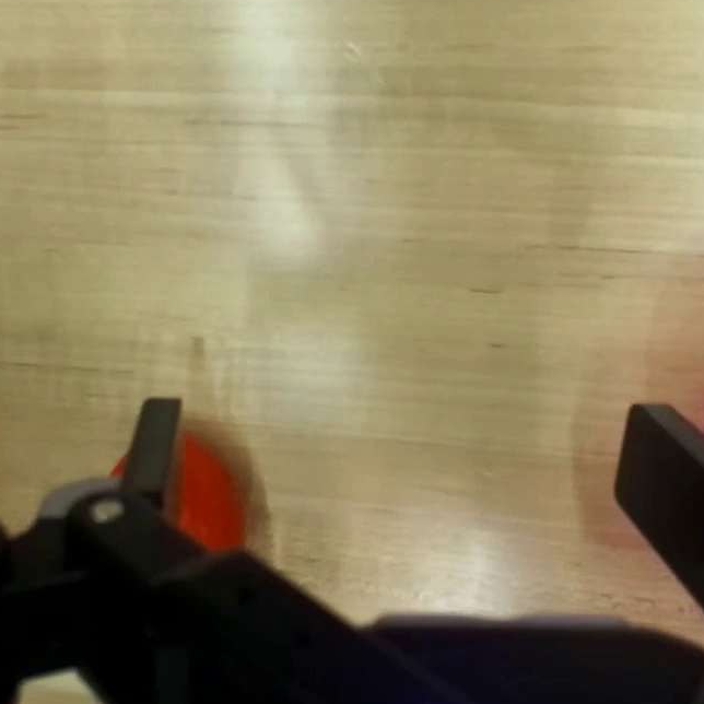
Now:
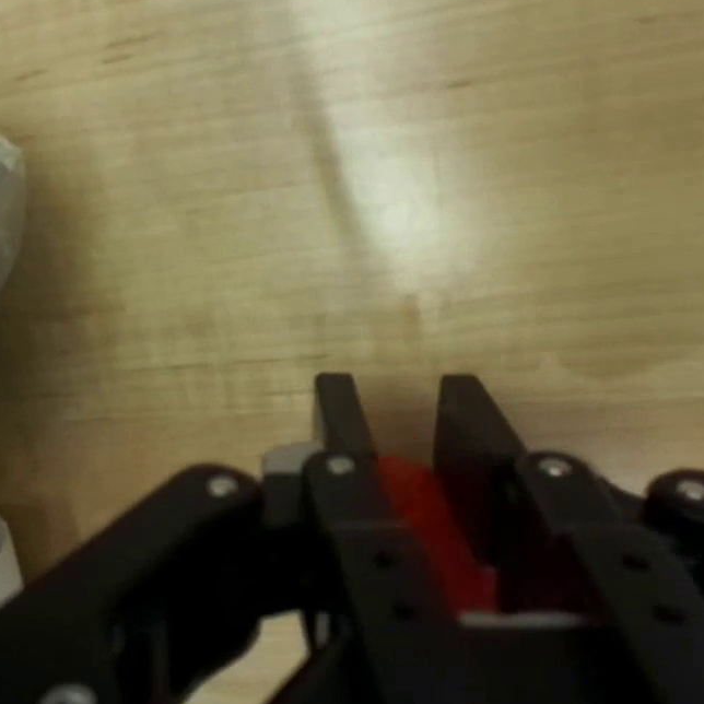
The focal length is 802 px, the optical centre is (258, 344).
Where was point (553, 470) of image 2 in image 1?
on the gripper
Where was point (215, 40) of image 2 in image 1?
[83, 131]
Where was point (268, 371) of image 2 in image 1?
[90, 377]
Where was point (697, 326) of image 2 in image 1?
[384, 389]
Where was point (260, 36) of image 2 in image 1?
[116, 135]
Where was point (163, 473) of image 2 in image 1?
[1, 444]
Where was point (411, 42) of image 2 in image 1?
[220, 162]
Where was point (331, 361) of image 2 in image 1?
[137, 377]
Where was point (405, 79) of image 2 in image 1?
[213, 186]
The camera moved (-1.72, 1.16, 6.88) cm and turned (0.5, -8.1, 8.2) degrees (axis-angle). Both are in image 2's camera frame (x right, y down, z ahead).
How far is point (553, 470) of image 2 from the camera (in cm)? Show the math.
Same point in image 1: it moves with the camera, so can't triangulate
Depth ≈ 12.5 cm
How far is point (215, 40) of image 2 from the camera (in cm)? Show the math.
Same point in image 1: (83, 131)
Lens distortion: small
Corrected for the turn = (83, 131) rotated by (-0.5, 8.1, -8.2) degrees = (172, 162)
Shift in y = 162 - 40 = 122 px
Pixels from centre = 162 - 344 = -182 px
Depth = (focal length × move down - pixels from centre × move ahead) / shift = (802 × 1.16 - (-182) × 6.88) / 122 = (930.32 - (-1252.16)) / 122 = 2182.48 / 122 = 17.9 cm
